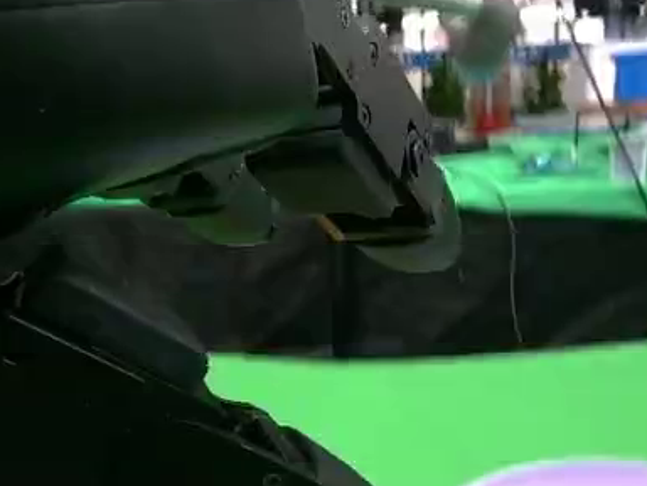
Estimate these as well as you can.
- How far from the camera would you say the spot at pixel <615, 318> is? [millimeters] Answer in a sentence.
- From where the picture was taken, the spot at pixel <615, 318> is about 894 mm away.
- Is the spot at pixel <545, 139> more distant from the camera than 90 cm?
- yep
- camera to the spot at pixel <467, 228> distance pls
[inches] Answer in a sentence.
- In camera coordinates, the spot at pixel <467, 228> has a depth of 35.1 in.
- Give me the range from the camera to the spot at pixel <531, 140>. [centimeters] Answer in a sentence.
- From the lens, the spot at pixel <531, 140> is about 133.9 cm away.
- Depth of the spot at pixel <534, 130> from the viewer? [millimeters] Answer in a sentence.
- Looking through the camera, the spot at pixel <534, 130> is about 1571 mm away.
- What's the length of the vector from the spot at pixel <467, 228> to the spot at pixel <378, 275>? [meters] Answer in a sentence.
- The straight-line distance between the spot at pixel <467, 228> and the spot at pixel <378, 275> is 0.136 m.
